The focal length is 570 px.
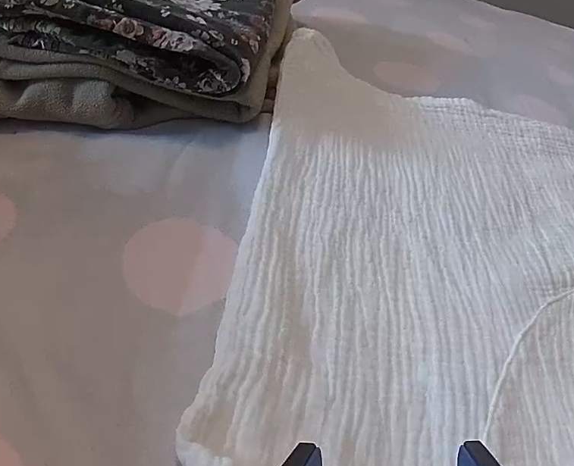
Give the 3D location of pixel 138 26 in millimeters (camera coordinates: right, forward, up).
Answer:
(-106, 366, 143)

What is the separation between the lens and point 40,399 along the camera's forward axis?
0.787 feet

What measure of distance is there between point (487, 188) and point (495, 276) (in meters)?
0.103

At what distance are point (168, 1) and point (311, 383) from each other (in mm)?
313

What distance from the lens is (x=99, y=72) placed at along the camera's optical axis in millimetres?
395

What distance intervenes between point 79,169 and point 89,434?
206 millimetres

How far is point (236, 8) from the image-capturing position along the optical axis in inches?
17.84

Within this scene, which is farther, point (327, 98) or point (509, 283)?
point (327, 98)

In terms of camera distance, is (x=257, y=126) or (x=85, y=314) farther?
(x=257, y=126)

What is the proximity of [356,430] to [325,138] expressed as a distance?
9.48 inches

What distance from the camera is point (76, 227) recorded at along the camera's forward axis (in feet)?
1.091

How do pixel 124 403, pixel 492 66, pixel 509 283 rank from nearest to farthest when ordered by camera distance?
pixel 124 403
pixel 509 283
pixel 492 66

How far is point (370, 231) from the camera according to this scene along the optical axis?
13.74 inches

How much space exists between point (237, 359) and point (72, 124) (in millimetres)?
263

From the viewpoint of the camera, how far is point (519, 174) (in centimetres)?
43.5

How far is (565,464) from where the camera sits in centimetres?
23.0

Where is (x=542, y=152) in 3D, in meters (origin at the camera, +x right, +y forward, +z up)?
(0.226, 0.473, 0.079)

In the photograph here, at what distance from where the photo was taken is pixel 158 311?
0.288m

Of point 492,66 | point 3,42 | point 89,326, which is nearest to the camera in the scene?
point 89,326

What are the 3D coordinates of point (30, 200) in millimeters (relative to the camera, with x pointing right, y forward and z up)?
(-170, 348, 26)

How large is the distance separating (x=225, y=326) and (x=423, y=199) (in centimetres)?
17.7

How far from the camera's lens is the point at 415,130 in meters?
0.459
